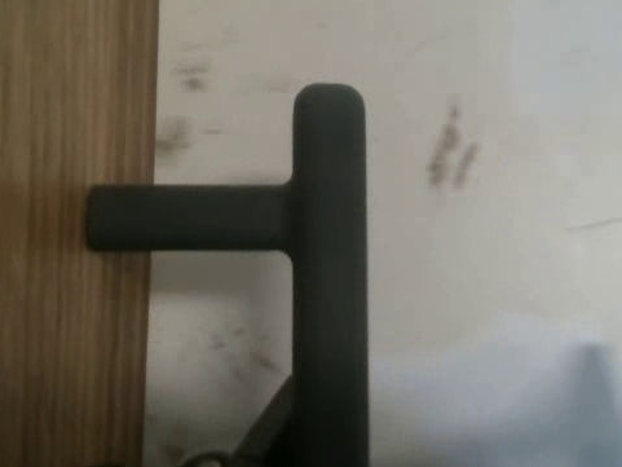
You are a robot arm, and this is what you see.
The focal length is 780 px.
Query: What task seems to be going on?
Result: Possibly reaching for a handle
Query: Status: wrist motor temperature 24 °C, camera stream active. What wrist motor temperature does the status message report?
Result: The wrist motor temperature is 24 °C.
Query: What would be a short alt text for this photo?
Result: Dark bar with a side arm
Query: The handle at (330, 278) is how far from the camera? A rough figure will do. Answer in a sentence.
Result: I'd say 14 cm.
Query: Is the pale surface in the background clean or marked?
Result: Marked with dark smudges
